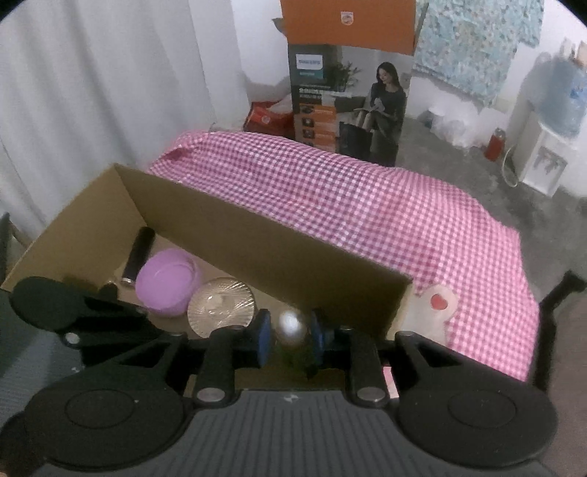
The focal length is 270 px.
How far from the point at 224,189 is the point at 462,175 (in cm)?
113.0

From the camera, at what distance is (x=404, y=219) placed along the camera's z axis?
0.285m

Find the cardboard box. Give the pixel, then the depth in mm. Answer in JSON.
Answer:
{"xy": [256, 235], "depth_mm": 189}

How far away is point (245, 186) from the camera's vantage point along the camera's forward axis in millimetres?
356

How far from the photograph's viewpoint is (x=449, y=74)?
3.368 feet

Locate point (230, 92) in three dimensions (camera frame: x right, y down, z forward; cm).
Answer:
(-30.1, -78.6, 118.8)

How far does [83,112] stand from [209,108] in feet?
2.260

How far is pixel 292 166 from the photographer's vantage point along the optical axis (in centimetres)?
33.9

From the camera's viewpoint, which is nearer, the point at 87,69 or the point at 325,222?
the point at 325,222

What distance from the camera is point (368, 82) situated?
775mm

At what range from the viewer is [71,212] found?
8.33 inches

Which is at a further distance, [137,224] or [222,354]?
[137,224]

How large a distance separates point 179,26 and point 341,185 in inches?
47.14

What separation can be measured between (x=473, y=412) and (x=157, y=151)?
4.637ft

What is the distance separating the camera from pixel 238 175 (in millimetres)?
365

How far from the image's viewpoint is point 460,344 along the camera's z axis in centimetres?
19.9

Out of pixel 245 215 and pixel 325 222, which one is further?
pixel 325 222

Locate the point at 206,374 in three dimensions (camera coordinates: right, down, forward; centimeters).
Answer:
(-2.3, 3.3, 6.5)
